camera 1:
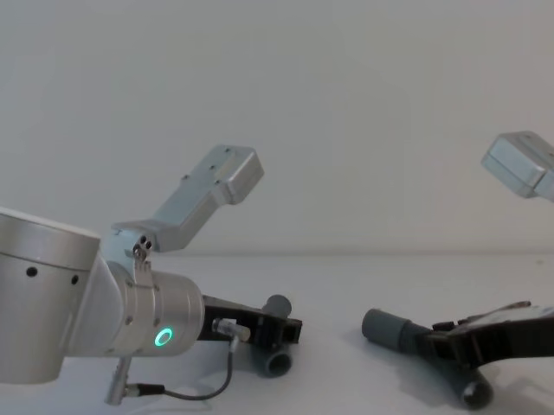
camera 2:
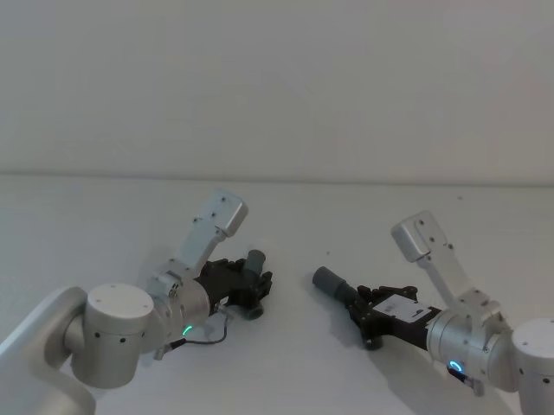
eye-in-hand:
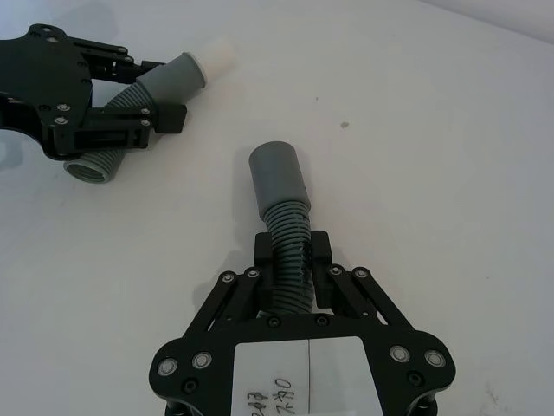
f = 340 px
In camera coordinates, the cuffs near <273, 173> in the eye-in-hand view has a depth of 18 cm.
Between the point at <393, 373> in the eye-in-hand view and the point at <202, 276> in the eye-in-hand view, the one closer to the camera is the point at <393, 373> in the eye-in-hand view.
